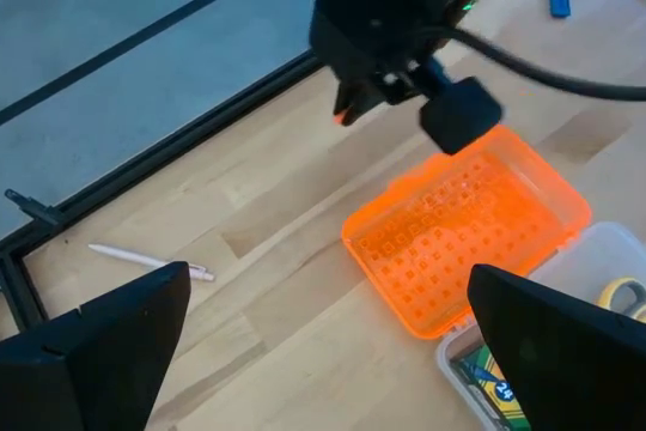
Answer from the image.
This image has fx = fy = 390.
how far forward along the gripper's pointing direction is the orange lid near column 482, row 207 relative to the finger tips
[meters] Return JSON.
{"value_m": 0.288}
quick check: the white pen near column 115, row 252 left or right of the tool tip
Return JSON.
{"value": "left"}
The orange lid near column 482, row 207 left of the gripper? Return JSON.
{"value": false}
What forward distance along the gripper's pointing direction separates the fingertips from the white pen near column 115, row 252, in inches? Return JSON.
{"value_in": 10.9}
